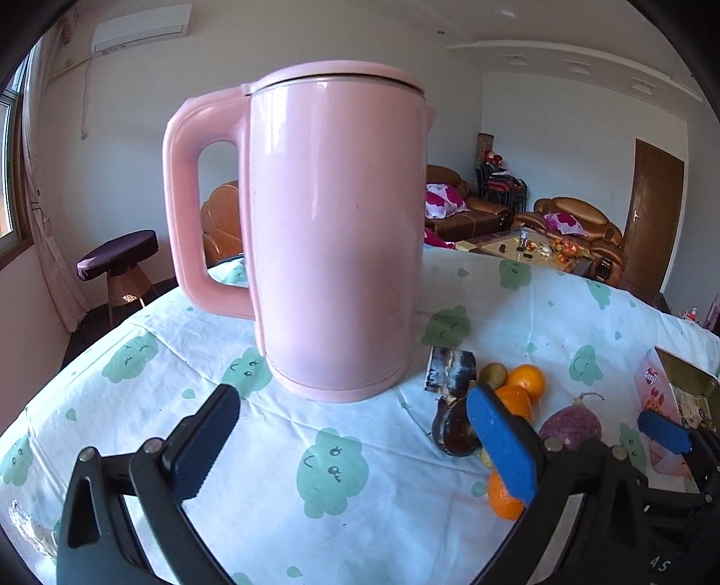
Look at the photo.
Distance of the tall kettle at (x=333, y=233) from the lens? A rough figure will do. -> 15 cm.
how far away is pixel (x=288, y=501) from the camera in this shot
A rough figure will do. -> 13 cm.
The stool at (x=117, y=251) vs pixel (x=416, y=203): is the first one farther from the camera? (yes/no) -> Yes.
Which is the more distant of pixel (x=283, y=320) and pixel (x=152, y=250)? -> Pixel (x=152, y=250).
Estimate the distance between the camera and pixel (x=419, y=213). A rough figure will do. -> 17 cm.
